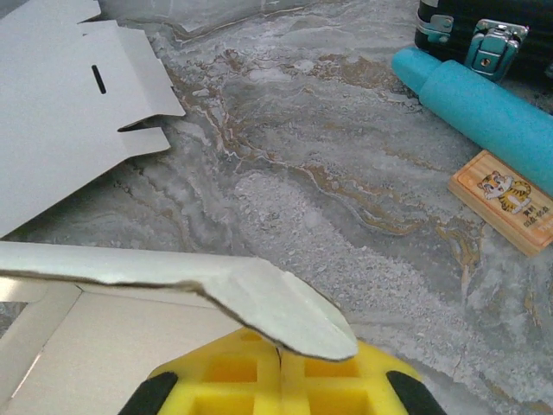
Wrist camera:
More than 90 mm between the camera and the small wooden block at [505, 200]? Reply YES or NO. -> YES.
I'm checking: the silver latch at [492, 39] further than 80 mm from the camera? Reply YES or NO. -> YES.
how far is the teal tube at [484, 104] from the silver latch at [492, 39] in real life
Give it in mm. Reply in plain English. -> Straight-line distance, the silver latch at [492, 39] to the teal tube at [484, 104]: 37 mm.
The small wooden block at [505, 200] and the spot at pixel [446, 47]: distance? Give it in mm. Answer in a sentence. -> The estimated distance from the spot at pixel [446, 47] to the small wooden block at [505, 200] is 108 mm.
